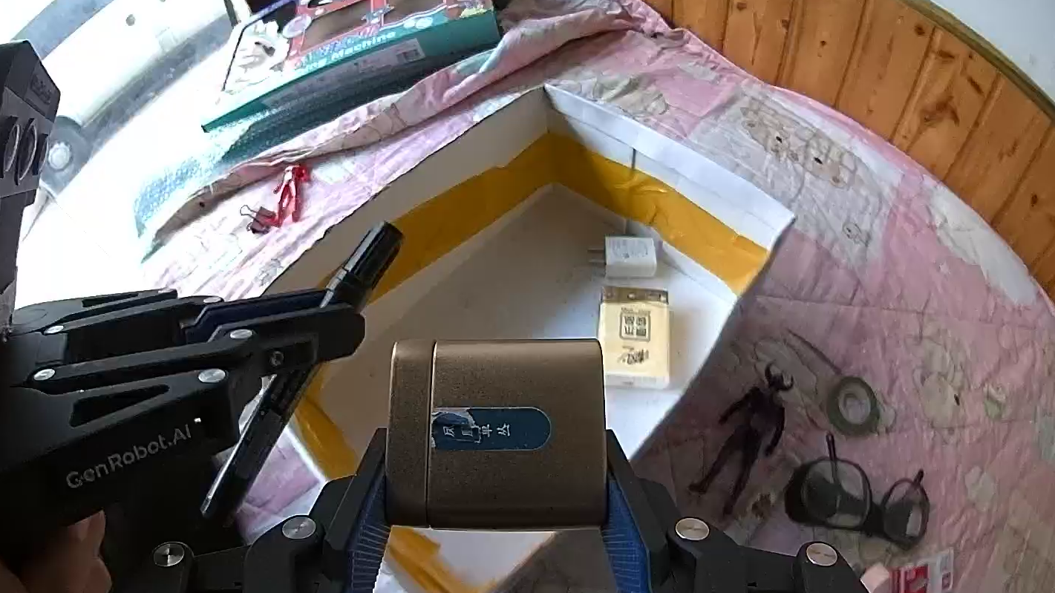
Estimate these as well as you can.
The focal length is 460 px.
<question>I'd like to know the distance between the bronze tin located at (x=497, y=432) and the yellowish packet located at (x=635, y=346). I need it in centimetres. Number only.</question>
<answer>23.6</answer>
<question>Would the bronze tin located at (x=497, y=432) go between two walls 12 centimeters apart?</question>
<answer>Yep.</answer>
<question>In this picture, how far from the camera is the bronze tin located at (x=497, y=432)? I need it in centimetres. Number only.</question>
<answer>10.0</answer>
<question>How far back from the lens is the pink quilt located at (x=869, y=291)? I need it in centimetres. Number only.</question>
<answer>31.6</answer>
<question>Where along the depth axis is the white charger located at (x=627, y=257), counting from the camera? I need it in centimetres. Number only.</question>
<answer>35.7</answer>
